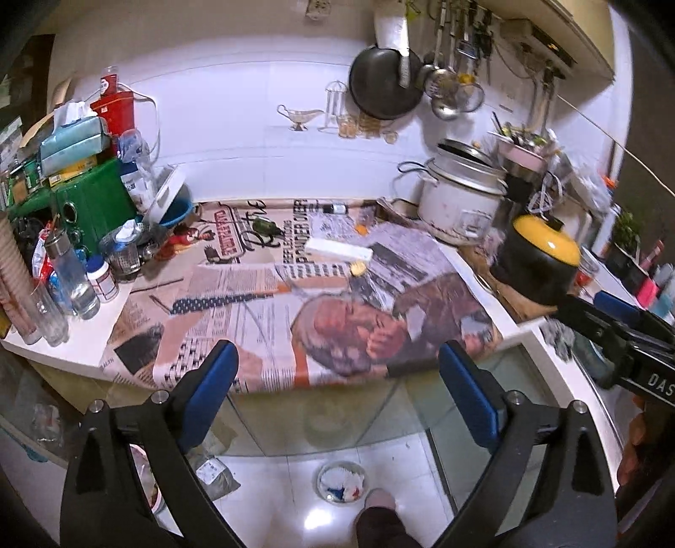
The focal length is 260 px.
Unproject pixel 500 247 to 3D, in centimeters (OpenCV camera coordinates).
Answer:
(44.5, -6.7, 61.3)

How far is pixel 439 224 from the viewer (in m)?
0.678

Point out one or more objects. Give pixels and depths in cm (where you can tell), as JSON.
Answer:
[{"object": "white box", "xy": [340, 251], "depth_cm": 58.0}, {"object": "round clear bin", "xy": [341, 480]}, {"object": "rice cooker", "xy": [459, 197], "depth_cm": 60.6}, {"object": "yellow lid", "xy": [547, 236], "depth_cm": 46.6}, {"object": "green box", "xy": [93, 206]}]

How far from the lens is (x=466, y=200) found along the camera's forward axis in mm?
600

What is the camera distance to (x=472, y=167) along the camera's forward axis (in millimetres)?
555

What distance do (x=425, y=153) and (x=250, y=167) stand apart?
0.543 meters

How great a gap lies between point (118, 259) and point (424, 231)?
795 millimetres

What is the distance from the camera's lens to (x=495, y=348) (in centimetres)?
43.8

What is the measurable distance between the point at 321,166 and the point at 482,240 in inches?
20.40

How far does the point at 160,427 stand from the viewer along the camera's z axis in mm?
53

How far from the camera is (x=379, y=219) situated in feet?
2.549

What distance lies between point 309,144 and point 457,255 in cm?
51.6

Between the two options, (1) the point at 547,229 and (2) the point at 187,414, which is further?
(1) the point at 547,229

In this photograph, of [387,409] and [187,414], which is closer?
[187,414]

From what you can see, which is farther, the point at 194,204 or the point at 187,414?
the point at 194,204

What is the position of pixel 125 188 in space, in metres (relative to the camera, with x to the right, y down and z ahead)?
(-0.526, -0.206, 0.455)

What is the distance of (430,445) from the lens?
0.887m

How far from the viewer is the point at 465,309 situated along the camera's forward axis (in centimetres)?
49.3
